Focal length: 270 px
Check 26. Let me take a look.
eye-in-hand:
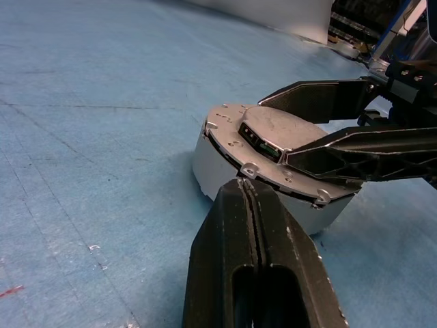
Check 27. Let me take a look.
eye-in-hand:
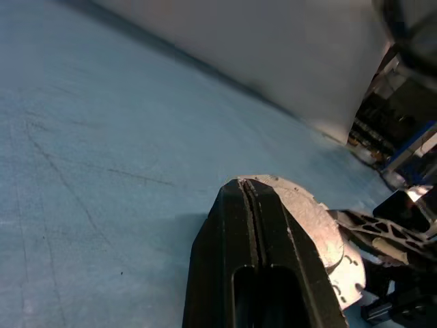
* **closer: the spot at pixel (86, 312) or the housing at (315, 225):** the spot at pixel (86, 312)
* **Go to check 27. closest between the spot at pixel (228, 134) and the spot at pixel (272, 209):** the spot at pixel (272, 209)
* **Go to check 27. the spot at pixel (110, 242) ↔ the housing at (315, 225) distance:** 9.6 centimetres
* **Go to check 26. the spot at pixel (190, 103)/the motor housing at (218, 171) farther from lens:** the spot at pixel (190, 103)
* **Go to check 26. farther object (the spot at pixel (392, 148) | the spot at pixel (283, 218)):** the spot at pixel (392, 148)
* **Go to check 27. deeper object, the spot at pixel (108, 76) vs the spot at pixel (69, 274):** the spot at pixel (108, 76)
